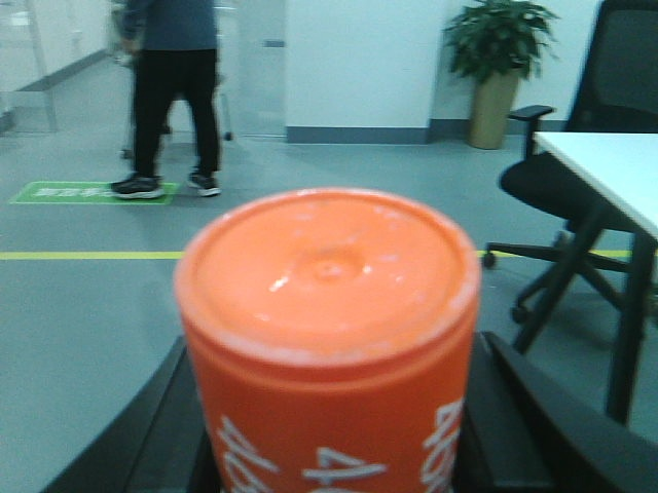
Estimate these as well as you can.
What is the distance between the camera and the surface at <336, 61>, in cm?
Approximately 342.7 cm.

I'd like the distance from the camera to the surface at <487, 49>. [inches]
Approximately 130.7 in.

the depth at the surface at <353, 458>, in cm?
Approximately 7.0 cm.

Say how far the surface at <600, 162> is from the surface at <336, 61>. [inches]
Approximately 101.7 in.

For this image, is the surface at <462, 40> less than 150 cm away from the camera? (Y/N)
N.

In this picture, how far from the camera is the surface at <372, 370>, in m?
Approximately 0.065 m.

